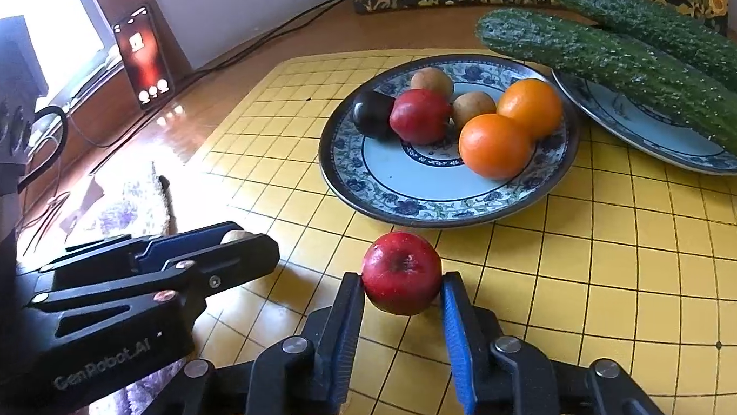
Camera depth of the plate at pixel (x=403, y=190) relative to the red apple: farther.
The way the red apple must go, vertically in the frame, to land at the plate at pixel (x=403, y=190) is up.
